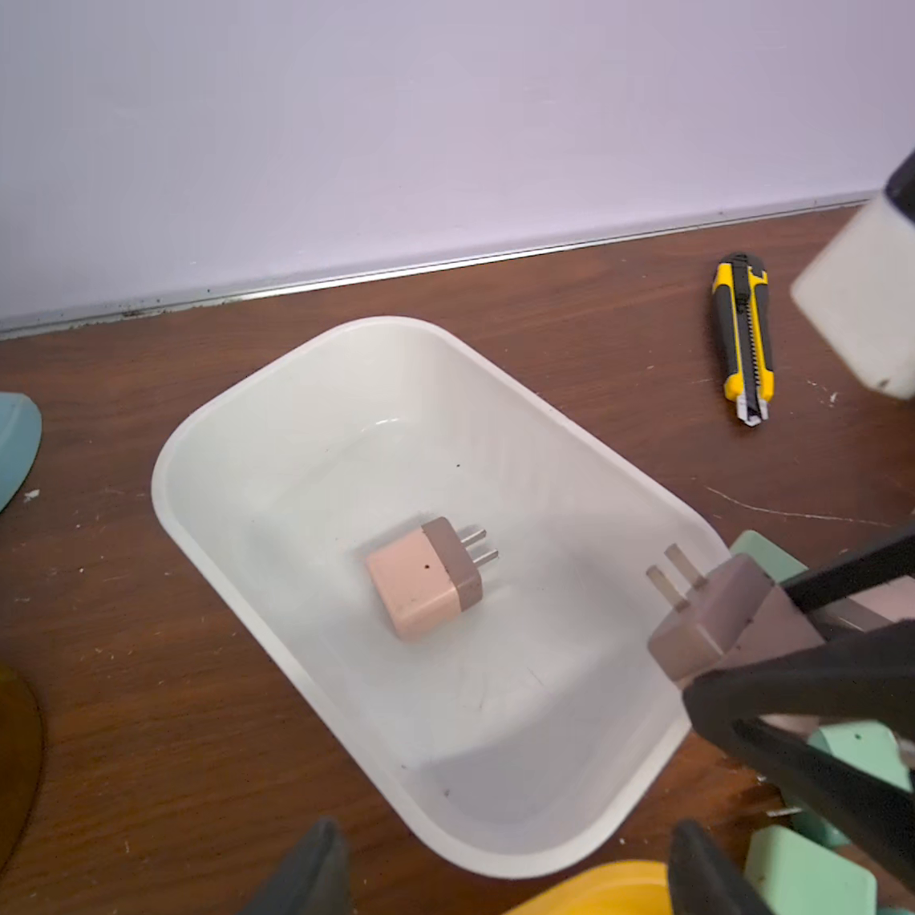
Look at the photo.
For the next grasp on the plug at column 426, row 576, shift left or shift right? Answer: Left.
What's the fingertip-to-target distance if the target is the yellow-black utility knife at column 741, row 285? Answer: Approx. 405 mm.
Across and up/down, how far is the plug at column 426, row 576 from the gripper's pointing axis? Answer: Left: 34 mm; down: 49 mm.
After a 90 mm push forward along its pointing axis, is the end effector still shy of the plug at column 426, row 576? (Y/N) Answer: Y.
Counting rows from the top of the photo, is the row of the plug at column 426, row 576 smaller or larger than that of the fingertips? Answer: Smaller.
